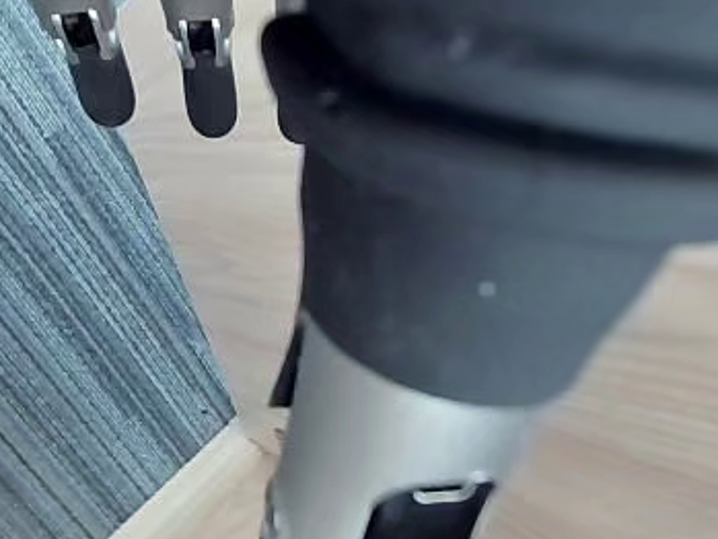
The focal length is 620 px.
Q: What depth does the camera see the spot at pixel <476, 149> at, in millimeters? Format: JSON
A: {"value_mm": 52}
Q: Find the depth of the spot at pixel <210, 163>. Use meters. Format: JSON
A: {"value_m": 0.453}
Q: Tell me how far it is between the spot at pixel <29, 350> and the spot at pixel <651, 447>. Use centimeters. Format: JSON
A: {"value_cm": 52.7}
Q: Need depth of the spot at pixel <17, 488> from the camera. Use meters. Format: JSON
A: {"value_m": 0.577}
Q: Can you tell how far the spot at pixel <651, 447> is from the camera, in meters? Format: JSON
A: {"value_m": 0.272}
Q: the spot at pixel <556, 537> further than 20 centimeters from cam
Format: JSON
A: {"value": true}
